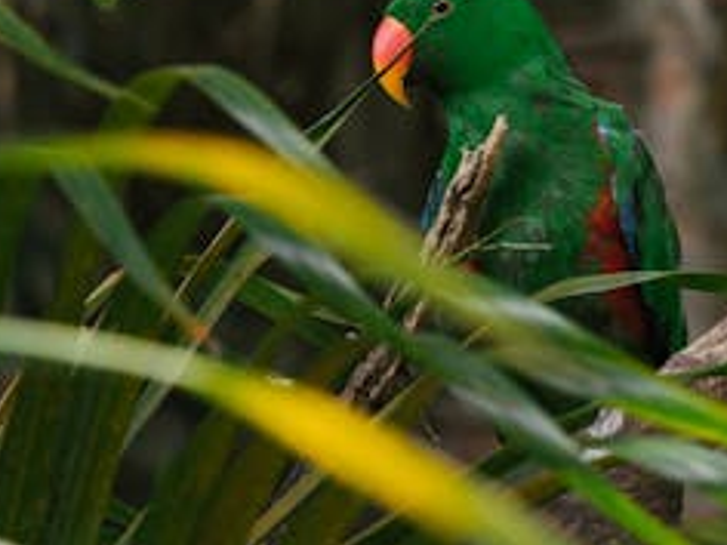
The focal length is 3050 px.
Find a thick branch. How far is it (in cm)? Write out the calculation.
Pixel: (435, 244)
Edge pixels: (361, 404), (506, 118)
Size in pixels = sqrt((506 - 361)^2 + (404 - 118)^2) = 321 px
Real size ≈ 18.7 cm
Depth = focal length * real size / size in pixels = 3050 * 18.7 / 321 = 177.7 cm
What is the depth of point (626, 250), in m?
2.279
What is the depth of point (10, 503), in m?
1.483
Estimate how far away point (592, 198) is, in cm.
224.7
